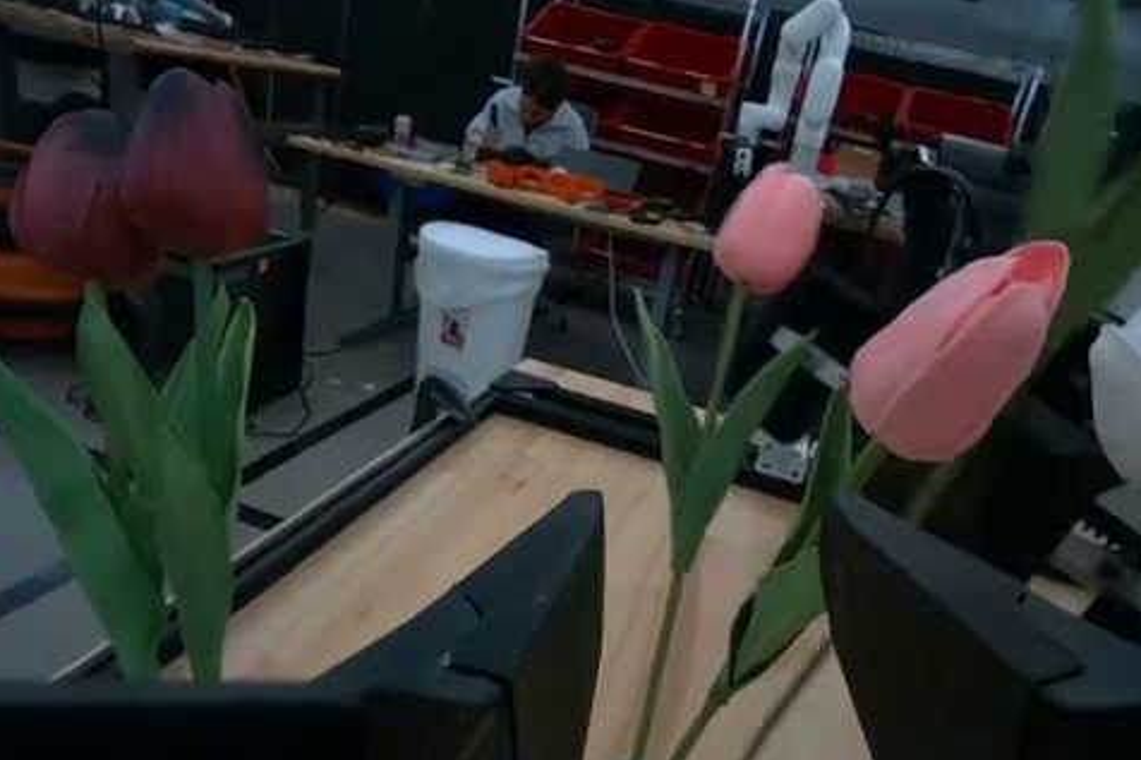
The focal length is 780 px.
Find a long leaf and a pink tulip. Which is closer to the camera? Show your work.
Long leaf: at (49, 449), depth: about 20.4 cm
Pink tulip: at (991, 315), depth: about 14.6 cm
Depths: 14.6 < 20.4
Closer to the camera: pink tulip
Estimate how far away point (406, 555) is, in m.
0.579
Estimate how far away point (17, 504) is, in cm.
181.3
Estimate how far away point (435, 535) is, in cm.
61.0
